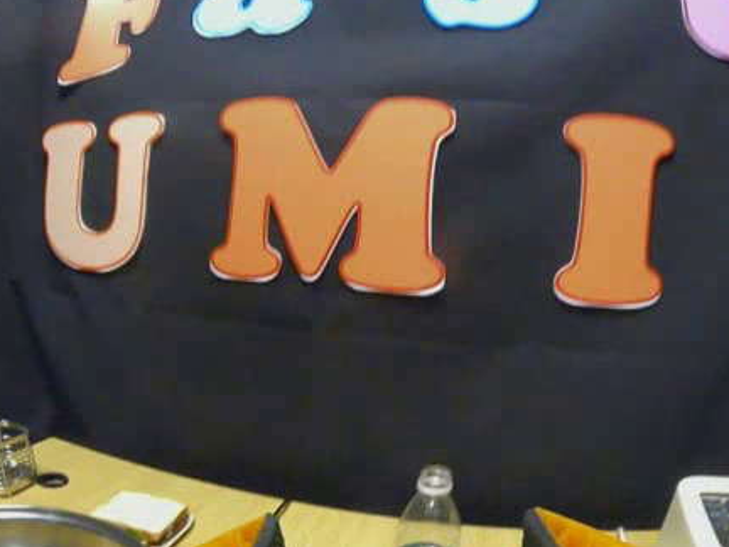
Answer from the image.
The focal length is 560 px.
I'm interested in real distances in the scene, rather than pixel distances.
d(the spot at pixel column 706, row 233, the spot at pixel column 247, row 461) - 803 mm
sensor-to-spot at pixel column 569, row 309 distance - 682 mm
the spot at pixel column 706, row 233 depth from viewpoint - 616 mm
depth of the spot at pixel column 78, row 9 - 752 mm
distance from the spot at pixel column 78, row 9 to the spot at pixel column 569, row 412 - 1104 mm
